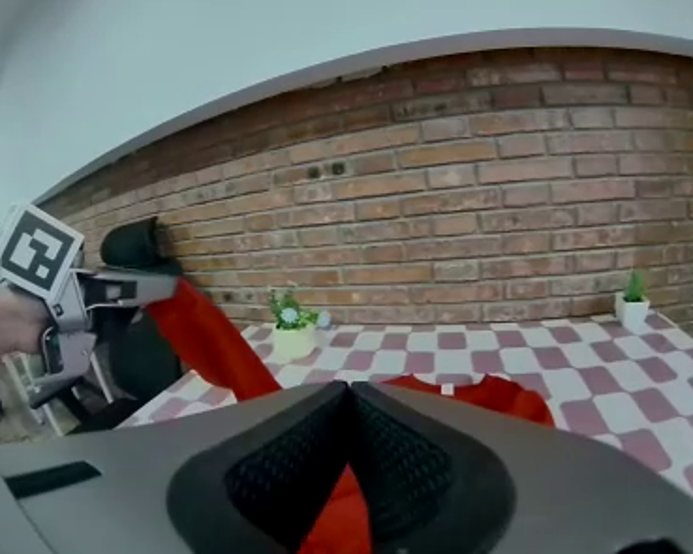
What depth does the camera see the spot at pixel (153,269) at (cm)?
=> 89.8
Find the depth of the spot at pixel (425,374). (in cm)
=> 56.1
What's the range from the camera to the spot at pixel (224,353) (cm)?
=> 31.6
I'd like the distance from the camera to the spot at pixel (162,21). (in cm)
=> 58.1
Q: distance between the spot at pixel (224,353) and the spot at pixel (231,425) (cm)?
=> 26.7
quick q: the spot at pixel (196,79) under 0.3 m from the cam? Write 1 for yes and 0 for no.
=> 0
